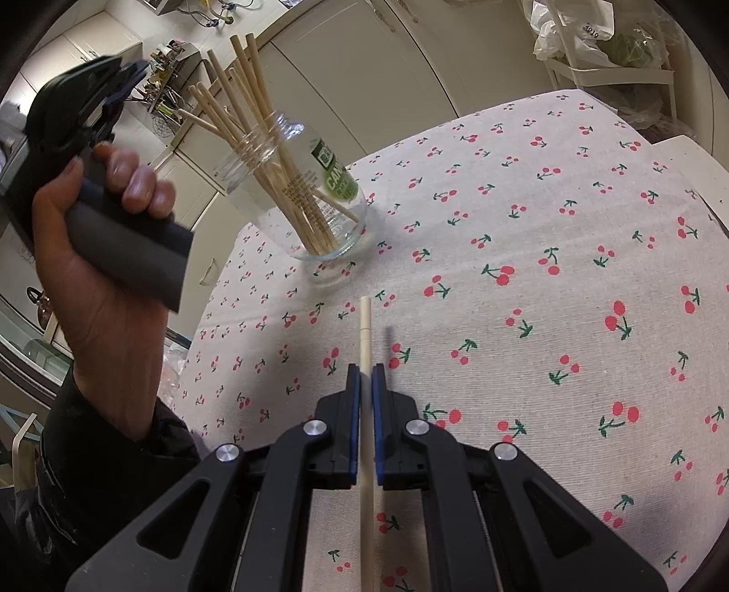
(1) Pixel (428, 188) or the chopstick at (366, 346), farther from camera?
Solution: pixel (428, 188)
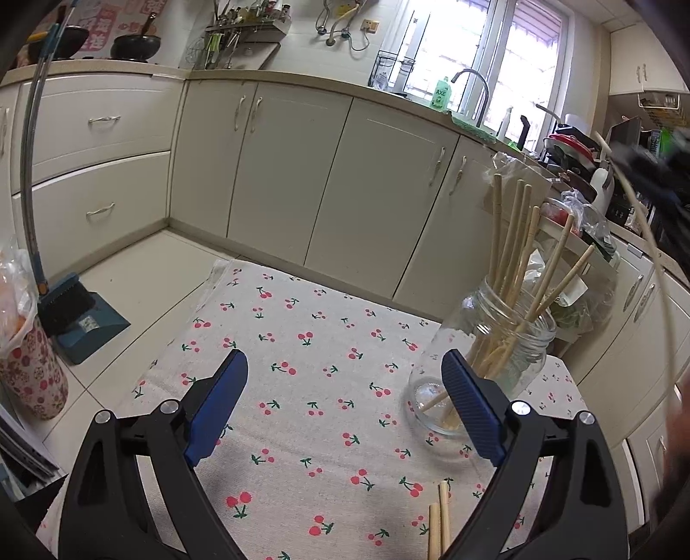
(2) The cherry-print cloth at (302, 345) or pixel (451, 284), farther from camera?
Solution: pixel (451, 284)
